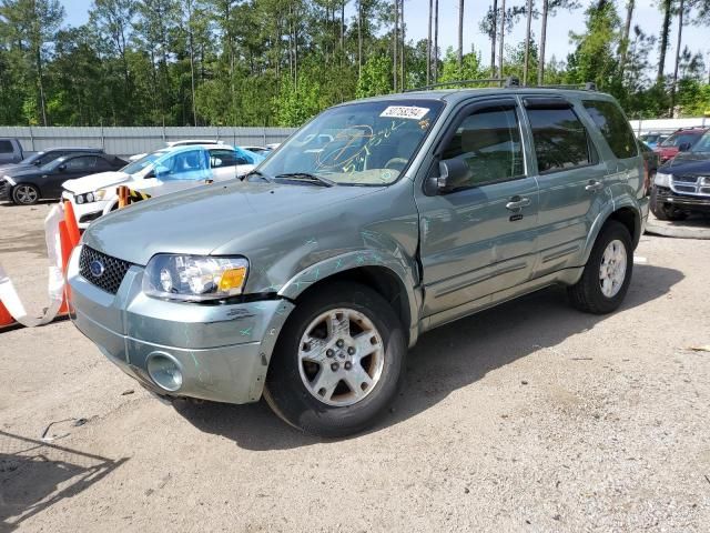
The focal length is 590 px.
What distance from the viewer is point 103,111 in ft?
208

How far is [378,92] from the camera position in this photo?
40.1 metres

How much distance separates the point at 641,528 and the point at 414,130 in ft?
8.12

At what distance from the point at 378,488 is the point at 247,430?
95 cm

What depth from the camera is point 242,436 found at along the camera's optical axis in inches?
132

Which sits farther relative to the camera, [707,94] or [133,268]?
[707,94]

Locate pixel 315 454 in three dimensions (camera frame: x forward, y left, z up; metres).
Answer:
(3.13, 0.21, -0.99)

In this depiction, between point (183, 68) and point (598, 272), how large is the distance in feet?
231

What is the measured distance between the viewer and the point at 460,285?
12.4ft

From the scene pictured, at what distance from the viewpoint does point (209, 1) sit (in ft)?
205

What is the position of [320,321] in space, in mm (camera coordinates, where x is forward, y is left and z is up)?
(3100, 182, -287)

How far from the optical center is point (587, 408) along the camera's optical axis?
356 centimetres

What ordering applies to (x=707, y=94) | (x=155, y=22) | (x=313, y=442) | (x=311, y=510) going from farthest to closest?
(x=155, y=22) → (x=707, y=94) → (x=313, y=442) → (x=311, y=510)

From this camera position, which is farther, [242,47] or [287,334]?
[242,47]

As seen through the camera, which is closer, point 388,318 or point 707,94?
point 388,318

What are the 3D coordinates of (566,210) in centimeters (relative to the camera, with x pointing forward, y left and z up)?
(450, -160, 42)

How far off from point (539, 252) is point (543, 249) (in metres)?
0.04

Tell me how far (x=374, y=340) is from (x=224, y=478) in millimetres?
1060

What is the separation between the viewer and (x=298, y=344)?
302 centimetres

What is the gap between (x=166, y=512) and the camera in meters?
2.70

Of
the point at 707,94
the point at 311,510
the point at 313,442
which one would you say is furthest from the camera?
the point at 707,94

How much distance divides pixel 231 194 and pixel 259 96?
46.9 m

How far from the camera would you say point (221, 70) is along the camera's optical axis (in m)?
64.8
